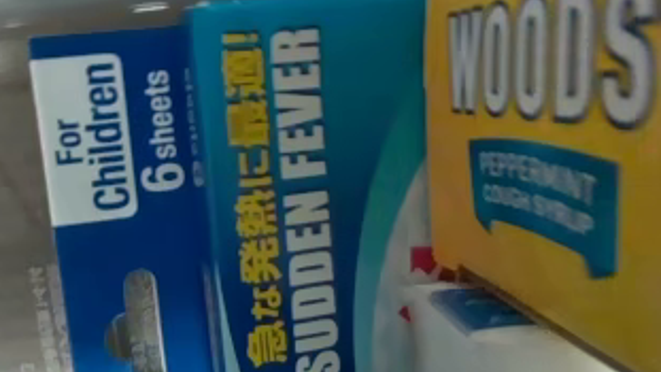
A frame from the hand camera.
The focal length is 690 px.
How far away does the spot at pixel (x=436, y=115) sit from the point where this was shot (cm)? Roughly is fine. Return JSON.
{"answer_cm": 9}
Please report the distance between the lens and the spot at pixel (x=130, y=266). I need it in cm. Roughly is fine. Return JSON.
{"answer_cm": 11}
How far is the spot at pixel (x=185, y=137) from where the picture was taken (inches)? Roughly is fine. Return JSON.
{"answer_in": 4}
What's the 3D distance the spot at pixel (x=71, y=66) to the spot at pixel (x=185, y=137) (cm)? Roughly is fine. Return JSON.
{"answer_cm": 2}
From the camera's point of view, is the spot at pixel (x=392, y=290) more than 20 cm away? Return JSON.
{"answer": false}
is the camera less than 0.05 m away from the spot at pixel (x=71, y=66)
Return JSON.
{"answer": false}
